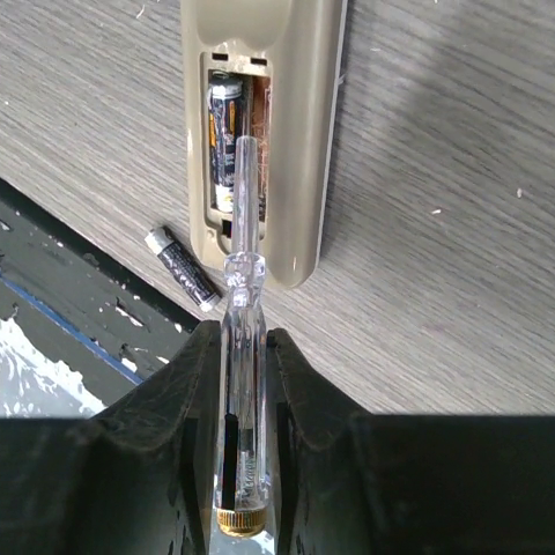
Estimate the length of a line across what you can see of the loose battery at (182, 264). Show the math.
Physical size ~ 4.3 cm
Edge pixels: (153, 229), (215, 305)
Size in the image = sqrt((215 - 153)**2 + (305 - 229)**2) = 98 px
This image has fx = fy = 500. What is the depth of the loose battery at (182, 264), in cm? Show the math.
Distance from the camera = focal length * physical size / size in the image = 500 * 4.3 / 98 = 21.9 cm
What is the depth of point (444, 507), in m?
0.030
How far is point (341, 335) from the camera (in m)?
0.197
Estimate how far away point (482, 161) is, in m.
0.140
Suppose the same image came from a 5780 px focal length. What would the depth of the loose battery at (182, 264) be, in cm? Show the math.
Distance from the camera = focal length * physical size / size in the image = 5780 * 4.3 / 98 = 253.6 cm
